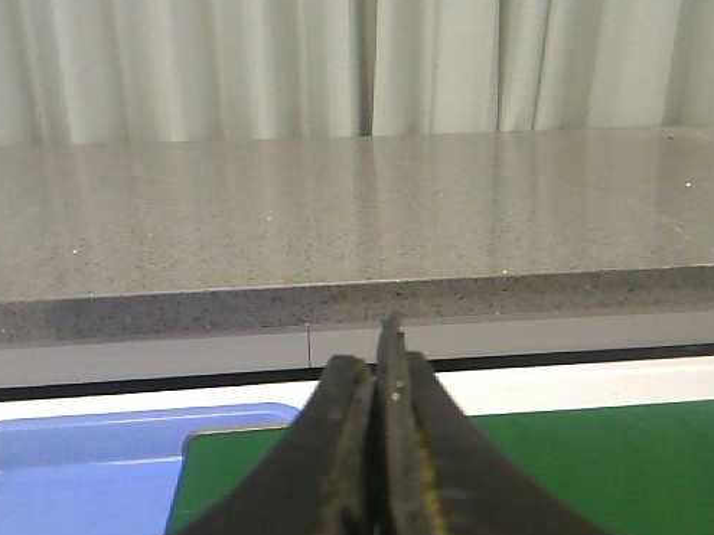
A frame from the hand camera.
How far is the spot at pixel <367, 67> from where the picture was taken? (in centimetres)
120.0 centimetres
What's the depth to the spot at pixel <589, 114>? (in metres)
1.274 metres
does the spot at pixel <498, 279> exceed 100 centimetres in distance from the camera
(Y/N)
N
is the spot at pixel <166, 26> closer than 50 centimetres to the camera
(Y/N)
N
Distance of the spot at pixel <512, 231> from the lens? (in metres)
0.726 metres
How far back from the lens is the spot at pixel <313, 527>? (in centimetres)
6.8 centimetres
